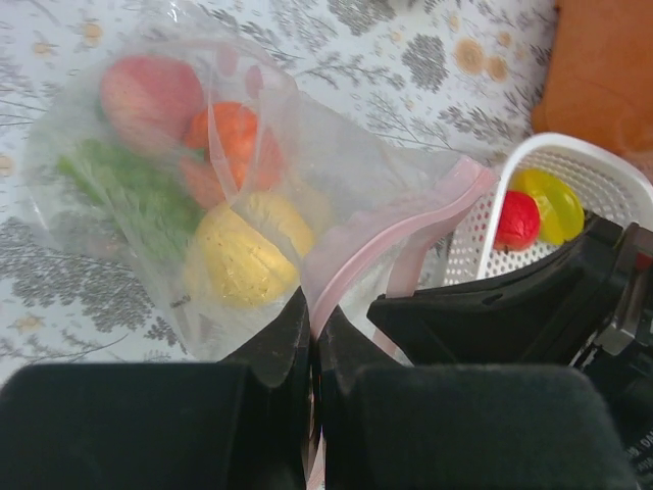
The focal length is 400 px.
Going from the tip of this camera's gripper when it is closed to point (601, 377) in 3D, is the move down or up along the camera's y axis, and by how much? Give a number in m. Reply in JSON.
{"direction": "down", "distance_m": 0.024}

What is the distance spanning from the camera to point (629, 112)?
14.98 inches

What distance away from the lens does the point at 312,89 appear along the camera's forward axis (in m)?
0.40

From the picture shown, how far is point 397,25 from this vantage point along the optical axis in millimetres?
425

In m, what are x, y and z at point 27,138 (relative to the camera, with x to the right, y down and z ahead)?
(-0.238, -0.090, 0.322)

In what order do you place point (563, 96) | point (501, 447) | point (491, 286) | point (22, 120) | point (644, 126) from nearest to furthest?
point (501, 447) < point (491, 286) < point (22, 120) < point (644, 126) < point (563, 96)

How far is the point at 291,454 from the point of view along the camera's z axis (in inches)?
2.47

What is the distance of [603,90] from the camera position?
0.40m

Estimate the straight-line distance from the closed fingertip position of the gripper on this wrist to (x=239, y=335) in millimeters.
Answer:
205

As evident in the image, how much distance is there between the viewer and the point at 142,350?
35.6cm

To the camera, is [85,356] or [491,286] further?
[85,356]

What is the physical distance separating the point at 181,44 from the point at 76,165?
140 millimetres

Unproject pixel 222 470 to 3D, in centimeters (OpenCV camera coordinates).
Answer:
(-0.7, 1.6, 2.8)

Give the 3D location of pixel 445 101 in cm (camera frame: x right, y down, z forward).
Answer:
(14.3, -16.6, 44.8)

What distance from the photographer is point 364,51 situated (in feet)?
1.36

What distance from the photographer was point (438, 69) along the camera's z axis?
0.44m

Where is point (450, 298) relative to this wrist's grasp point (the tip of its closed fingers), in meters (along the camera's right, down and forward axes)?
(0.063, 0.005, 0.036)

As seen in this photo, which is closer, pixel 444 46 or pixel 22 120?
pixel 22 120

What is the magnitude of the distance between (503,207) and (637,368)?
1.033 ft

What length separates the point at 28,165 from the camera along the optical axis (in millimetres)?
323

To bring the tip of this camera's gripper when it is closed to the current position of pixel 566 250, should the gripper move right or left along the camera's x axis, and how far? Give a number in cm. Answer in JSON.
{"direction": "right", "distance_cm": 9.1}

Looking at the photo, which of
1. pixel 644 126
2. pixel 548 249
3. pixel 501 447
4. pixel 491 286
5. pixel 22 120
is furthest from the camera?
pixel 548 249

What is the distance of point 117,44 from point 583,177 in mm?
497

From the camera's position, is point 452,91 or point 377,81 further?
point 452,91

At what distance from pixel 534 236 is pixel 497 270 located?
0.07 metres

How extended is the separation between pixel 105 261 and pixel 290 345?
12.24 inches

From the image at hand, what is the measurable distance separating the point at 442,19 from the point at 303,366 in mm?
482
